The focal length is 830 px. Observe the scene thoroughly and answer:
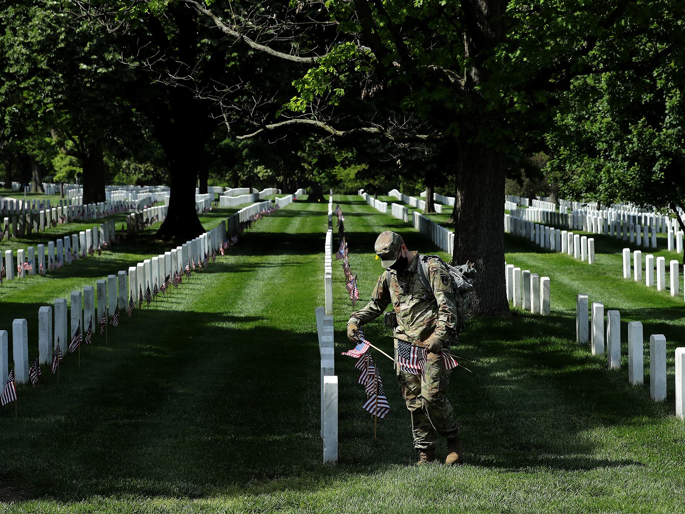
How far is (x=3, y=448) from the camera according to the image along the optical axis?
738 cm

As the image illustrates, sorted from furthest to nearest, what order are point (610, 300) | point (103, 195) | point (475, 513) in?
1. point (103, 195)
2. point (610, 300)
3. point (475, 513)

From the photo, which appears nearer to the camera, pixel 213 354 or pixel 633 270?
pixel 213 354

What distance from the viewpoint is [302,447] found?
7.57 meters

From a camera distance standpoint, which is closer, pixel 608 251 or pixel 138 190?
pixel 608 251

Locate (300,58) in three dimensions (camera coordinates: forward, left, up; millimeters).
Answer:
(15484, 773, 3694)

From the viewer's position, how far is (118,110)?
2442 cm

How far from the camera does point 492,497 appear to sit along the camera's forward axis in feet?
19.9

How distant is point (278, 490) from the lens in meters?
6.35

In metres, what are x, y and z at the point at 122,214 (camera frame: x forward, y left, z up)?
(42.50, 11.22, 2.18)

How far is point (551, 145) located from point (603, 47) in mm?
10592

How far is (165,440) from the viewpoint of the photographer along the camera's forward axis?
779 cm

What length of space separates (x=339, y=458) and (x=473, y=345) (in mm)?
5489

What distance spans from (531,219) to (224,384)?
3343 cm

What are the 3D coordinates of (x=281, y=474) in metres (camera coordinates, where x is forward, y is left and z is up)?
(6.86, 0.50, -1.79)

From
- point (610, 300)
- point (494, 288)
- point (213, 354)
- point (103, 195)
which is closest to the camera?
point (213, 354)

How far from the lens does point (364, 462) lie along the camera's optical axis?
7106 mm

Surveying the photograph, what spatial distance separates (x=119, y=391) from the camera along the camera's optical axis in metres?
9.70

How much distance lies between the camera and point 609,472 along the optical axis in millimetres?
6715

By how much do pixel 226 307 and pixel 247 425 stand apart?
797cm

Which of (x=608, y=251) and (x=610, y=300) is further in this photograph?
(x=608, y=251)

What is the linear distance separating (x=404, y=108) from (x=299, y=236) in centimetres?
1929

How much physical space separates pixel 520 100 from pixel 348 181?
62.3 m
